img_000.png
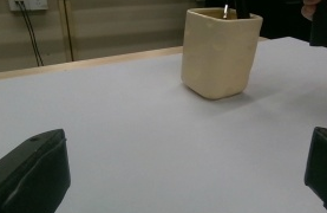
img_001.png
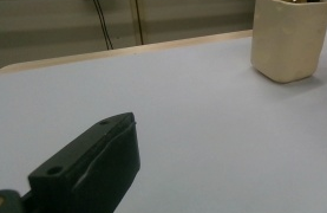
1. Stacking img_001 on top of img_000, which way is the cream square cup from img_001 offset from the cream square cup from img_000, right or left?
right
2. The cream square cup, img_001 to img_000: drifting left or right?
left
